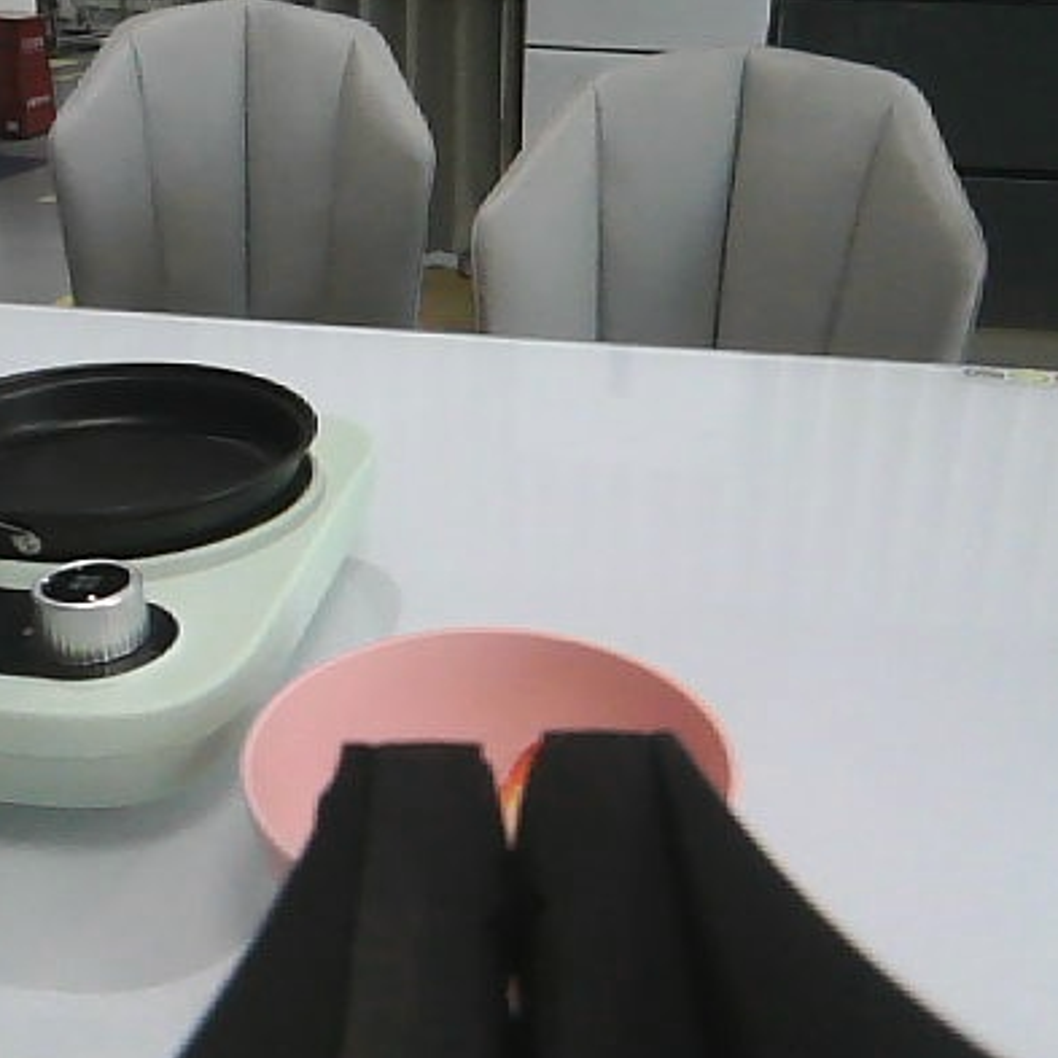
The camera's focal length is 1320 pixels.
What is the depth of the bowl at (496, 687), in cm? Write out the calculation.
Real span ≈ 13.4 cm
Opposite edges: (242, 763), (695, 696)
Apparent span = √((695 - 242)² + (763 - 696)²) = 458 px
Depth = focal length · real span / apparent span = 1320 · 13.4 / 458 = 38.6 cm
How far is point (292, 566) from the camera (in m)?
0.46
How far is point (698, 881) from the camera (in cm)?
8.9
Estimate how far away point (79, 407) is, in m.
0.58
